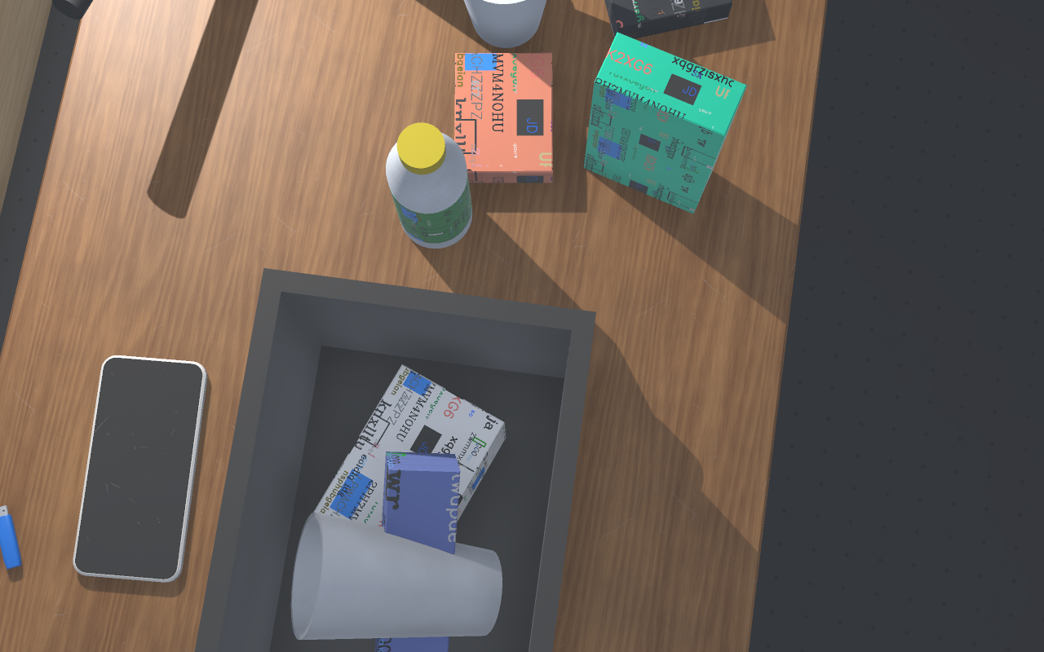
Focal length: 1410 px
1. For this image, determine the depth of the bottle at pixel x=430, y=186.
Approximately 90.5cm.
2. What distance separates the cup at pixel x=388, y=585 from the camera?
Approximately 82.4cm.
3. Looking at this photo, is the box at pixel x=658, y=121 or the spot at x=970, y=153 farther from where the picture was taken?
The spot at x=970, y=153.
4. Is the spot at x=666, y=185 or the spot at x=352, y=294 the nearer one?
The spot at x=352, y=294.
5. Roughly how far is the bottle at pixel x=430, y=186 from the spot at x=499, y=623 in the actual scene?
Approximately 30.2cm.
